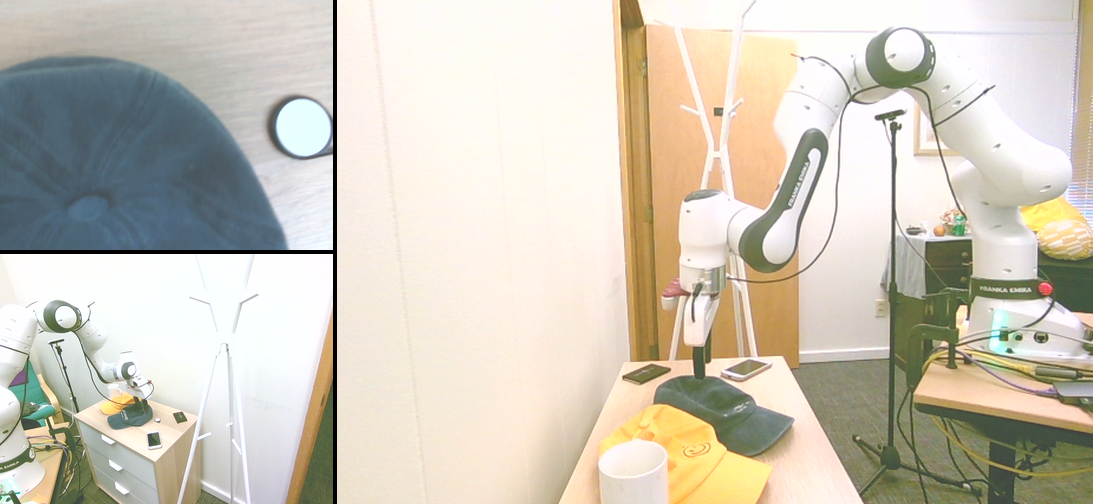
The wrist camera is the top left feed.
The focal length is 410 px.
Edge to edge, the small round tag located at (x=303, y=127) spans 3.3 cm.
Relative to the camera, the small round tag located at (x=303, y=127) sits at a depth of 21.5 cm.
